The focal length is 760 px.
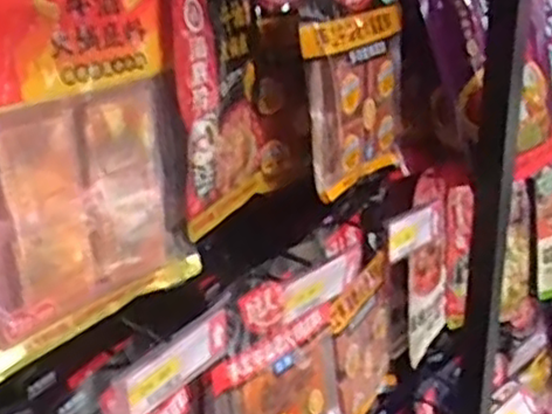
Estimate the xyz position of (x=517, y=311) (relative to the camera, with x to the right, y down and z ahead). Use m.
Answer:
(0.381, 0.165, 1.206)

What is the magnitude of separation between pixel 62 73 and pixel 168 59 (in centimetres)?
9.1

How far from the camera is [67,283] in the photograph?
1.686 ft

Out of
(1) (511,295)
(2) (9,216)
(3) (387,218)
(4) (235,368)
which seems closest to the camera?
(2) (9,216)

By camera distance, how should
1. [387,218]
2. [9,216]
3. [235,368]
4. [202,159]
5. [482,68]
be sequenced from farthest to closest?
[387,218], [482,68], [235,368], [202,159], [9,216]

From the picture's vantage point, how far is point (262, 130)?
0.728m

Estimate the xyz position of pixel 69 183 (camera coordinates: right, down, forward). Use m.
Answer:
(-0.137, -0.016, 0.501)

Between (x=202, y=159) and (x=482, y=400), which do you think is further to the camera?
(x=482, y=400)

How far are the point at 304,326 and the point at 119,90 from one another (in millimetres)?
338

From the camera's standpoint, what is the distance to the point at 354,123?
28.83 inches

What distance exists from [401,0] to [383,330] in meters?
0.381

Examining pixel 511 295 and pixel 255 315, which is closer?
pixel 255 315

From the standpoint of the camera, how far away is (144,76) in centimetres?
53.7

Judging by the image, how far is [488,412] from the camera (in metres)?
0.889

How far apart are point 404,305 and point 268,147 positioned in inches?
12.30

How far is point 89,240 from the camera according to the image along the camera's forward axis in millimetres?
526

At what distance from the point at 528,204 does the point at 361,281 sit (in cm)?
37.3

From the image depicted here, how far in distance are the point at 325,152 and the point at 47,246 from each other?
31.1 cm

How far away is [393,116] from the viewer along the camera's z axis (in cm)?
80.0

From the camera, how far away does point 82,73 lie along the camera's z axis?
496 millimetres

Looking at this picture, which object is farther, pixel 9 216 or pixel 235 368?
pixel 235 368

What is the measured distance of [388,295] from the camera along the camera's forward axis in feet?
3.103

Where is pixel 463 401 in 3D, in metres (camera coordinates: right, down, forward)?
(0.227, 0.235, 0.921)
